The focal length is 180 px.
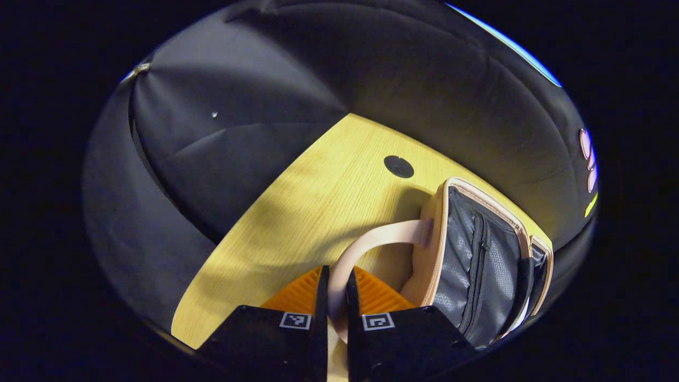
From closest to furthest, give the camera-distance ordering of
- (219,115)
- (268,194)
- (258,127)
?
(268,194) → (219,115) → (258,127)

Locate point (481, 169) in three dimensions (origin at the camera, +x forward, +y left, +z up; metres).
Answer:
(0.298, -0.326, 0.058)

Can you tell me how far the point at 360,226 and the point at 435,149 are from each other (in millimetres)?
271

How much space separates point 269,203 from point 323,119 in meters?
0.252

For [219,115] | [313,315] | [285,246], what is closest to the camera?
[313,315]

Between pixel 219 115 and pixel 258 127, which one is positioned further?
pixel 258 127

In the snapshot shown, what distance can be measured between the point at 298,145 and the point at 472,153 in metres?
0.378

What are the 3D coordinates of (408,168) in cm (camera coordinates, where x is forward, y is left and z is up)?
(28.7, -12.1, 4.6)

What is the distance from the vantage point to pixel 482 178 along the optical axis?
1.041ft

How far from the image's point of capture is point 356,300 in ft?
0.270

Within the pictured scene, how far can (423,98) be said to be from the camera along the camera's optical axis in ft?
0.758

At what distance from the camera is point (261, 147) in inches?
13.86

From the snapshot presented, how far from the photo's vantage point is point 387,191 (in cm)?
24.5

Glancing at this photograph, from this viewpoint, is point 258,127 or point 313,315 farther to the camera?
point 258,127

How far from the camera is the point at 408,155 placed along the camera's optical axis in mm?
310

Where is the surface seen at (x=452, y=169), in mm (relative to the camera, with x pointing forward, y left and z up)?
(317, -245, 55)

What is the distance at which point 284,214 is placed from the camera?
0.631 ft

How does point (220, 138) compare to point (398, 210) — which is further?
point (220, 138)

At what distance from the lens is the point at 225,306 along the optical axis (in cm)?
10.6

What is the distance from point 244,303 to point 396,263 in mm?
172

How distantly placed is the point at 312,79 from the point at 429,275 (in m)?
0.357

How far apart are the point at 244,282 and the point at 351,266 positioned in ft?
0.366

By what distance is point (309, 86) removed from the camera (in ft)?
0.867
